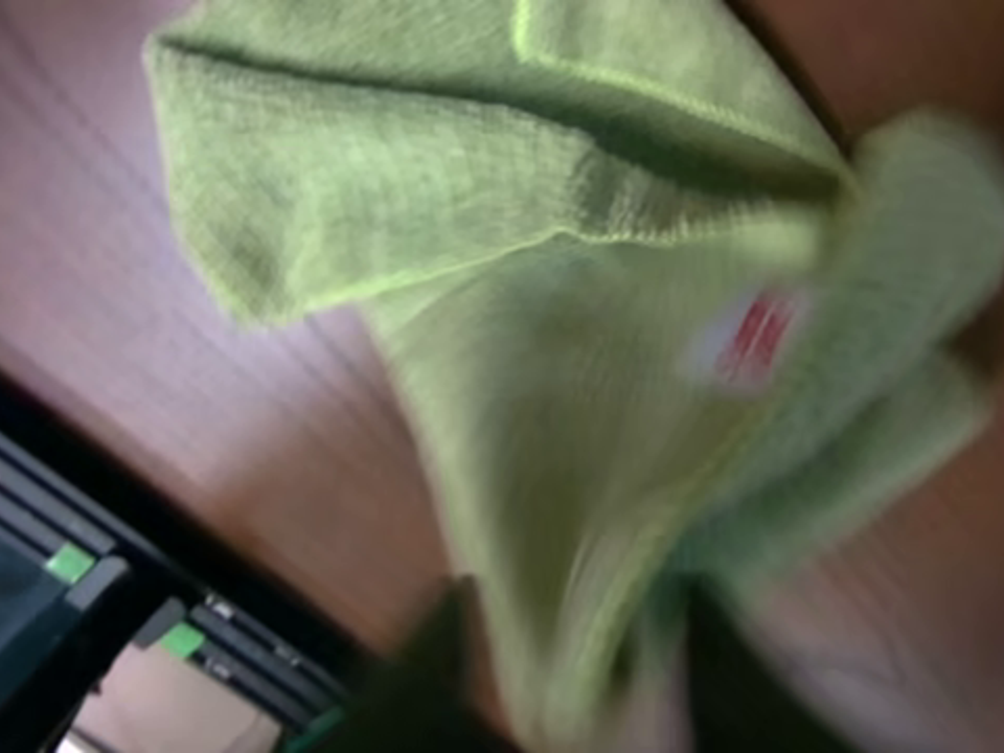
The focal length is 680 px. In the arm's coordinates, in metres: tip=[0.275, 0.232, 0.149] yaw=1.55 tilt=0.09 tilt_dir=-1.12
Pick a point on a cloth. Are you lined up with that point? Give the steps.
Cloth: pixel (662, 291)
Going straight down, the gripper lands at: (603, 270)
Gap right in the picture ≈ 0.020 m
Gap up in the picture ≈ -0.007 m
Picture right, in the arm's axes = (cos(yaw), sin(yaw)) = (cos(1.55), sin(1.55)) = (0.021, 1.000)
Picture up, in the arm's axes = (-sin(yaw), cos(yaw)) = (-1.000, 0.021)
Move = gap right × picture right + gap up × picture up = 0.020 × (0.021, 1.000) + (-0.007) × (-1.000, 0.021) = (0.007, 0.020) m
New position = tip + move = (0.275, 0.232) + (0.007, 0.020) = (0.282, 0.252) m
Length of the move = √(0.007² + 0.020²) = 0.021 m
Lined up (within 0.02 m)? 0.021 ≥ 0.02, so no
